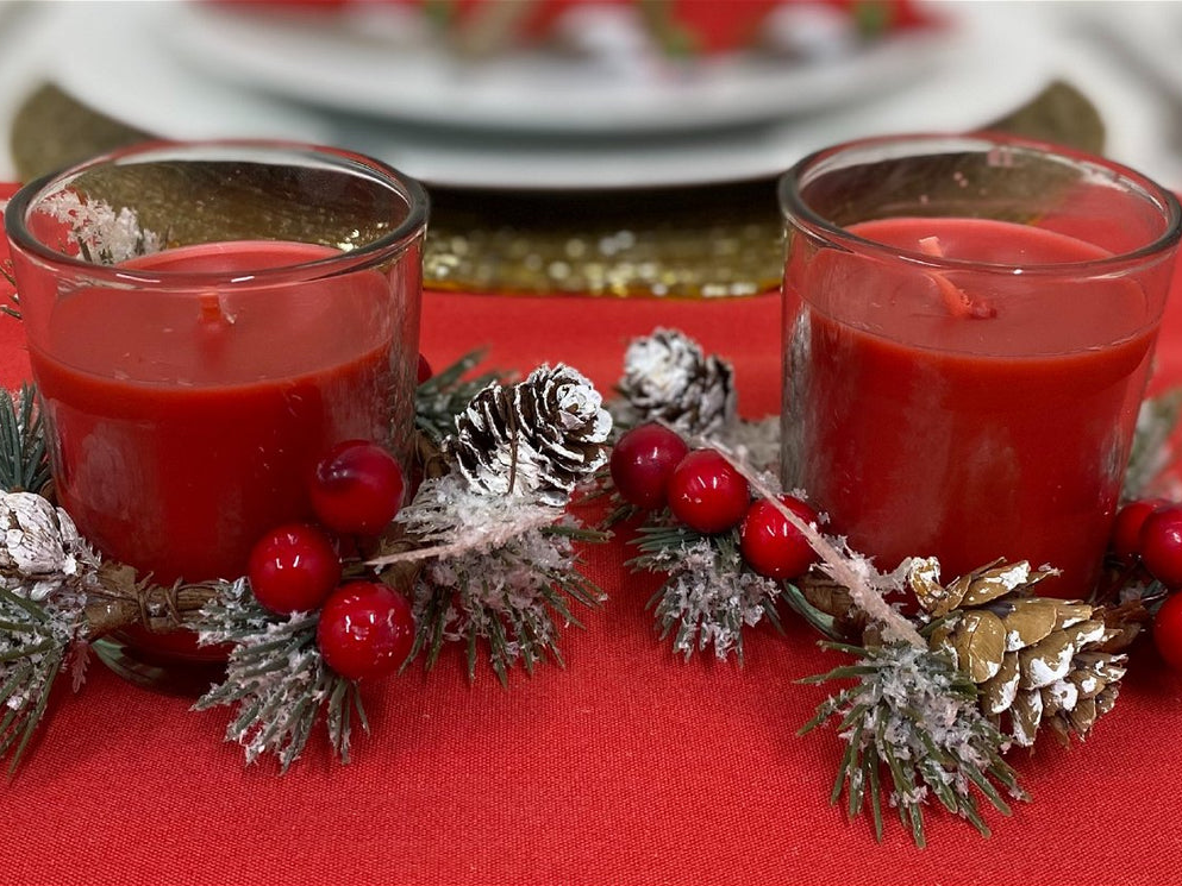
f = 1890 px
<question>What's the depth of the gold painted pine cone located at (1021, 648) in this frame (cm)? Use a full sentence.</question>
<answer>The gold painted pine cone located at (1021, 648) appears at a camera distance of 28.4 cm.</answer>
<question>depth from camera for the clear glass rim located at (225, 277)
Report lengths in cm. Use a full sentence.</question>
<answer>From the lens, the clear glass rim located at (225, 277) is about 27.0 cm away.</answer>
<question>Is the frosted white pine cone located at (533, 437) less than 50 cm out from the lens?</question>
<answer>yes</answer>
